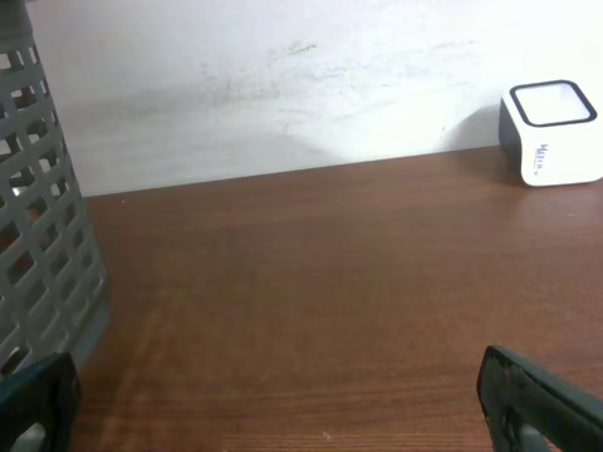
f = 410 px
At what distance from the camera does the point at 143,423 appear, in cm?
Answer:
28.3 cm
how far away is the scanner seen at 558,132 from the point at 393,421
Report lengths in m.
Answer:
0.374 m
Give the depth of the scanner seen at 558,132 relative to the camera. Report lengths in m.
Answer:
0.458 m
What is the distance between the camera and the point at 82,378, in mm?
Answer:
327 mm
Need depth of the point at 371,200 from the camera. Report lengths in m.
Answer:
0.517 m
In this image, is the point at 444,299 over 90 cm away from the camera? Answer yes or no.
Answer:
No
